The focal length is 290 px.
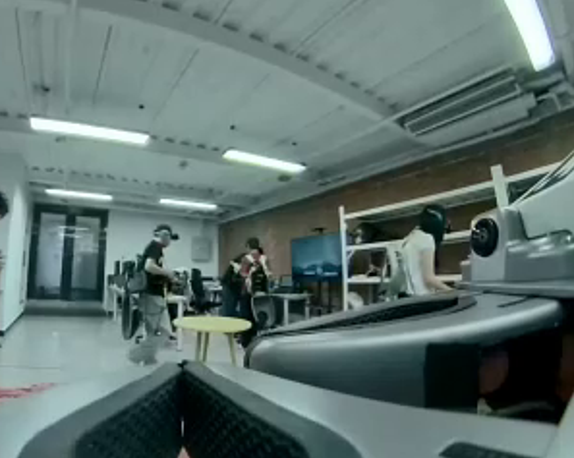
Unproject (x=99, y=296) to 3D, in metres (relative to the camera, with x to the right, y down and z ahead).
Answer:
(-3.241, 1.276, 4.415)

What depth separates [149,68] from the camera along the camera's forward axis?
2260mm

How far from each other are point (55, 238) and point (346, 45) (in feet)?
17.20

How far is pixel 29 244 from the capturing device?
385.5 cm

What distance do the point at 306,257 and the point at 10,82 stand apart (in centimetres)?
485.2

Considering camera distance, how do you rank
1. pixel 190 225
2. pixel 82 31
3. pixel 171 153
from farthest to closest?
1. pixel 190 225
2. pixel 171 153
3. pixel 82 31

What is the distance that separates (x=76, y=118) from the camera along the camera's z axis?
8.947 feet

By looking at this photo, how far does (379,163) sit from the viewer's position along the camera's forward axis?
4.74 metres

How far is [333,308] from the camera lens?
4.83 metres

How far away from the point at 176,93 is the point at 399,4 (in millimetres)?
2182

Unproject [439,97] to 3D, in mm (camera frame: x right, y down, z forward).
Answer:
(1643, -1306, 2954)

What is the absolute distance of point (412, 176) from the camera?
440.3 centimetres

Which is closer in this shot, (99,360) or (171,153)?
(99,360)

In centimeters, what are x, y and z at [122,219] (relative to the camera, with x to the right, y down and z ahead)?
(-280.9, -15.6, 452.4)

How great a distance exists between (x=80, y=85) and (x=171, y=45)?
1103 mm

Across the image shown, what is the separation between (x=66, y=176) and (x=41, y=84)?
2.61 metres

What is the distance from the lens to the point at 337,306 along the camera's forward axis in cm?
477.2

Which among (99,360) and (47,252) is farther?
(47,252)

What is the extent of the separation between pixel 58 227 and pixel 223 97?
3.85m

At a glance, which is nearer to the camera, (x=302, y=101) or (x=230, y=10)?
(x=230, y=10)

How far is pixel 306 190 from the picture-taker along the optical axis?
5639mm

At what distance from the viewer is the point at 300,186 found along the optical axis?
5.69 m

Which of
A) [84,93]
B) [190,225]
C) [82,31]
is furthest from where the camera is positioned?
[190,225]
